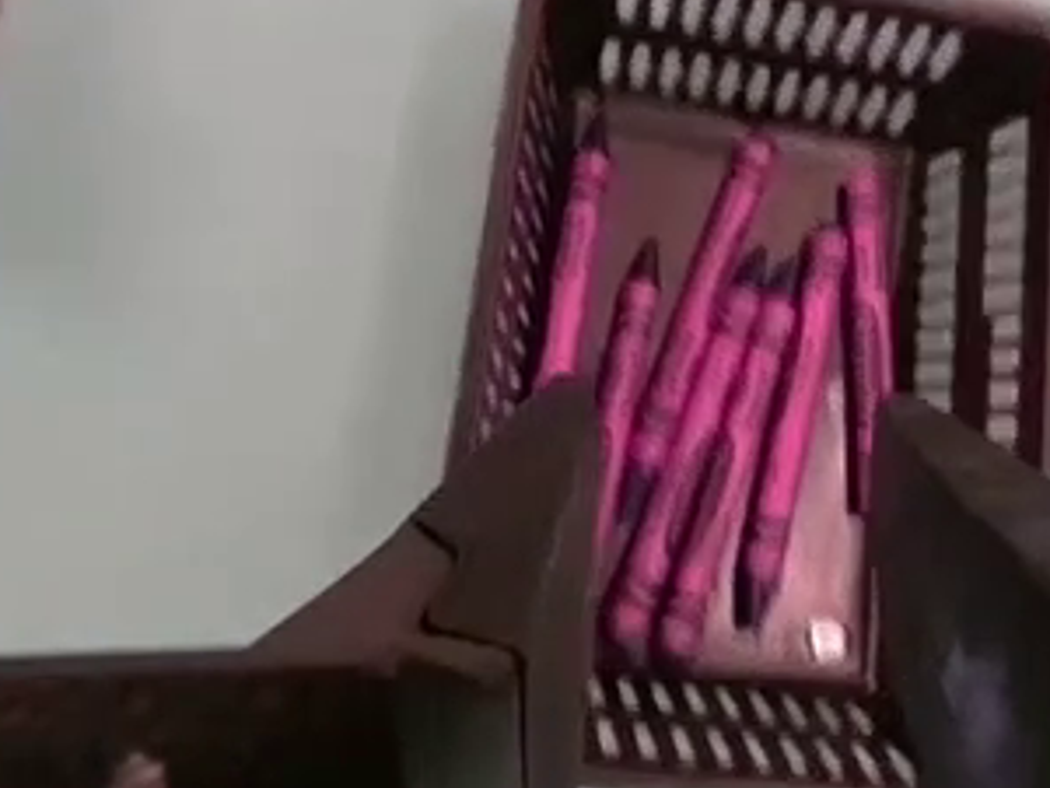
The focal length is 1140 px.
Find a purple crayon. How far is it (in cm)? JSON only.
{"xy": [764, 548], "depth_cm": 24.3}
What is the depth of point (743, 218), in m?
0.258
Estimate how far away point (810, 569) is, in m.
0.250
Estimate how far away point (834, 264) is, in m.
0.259
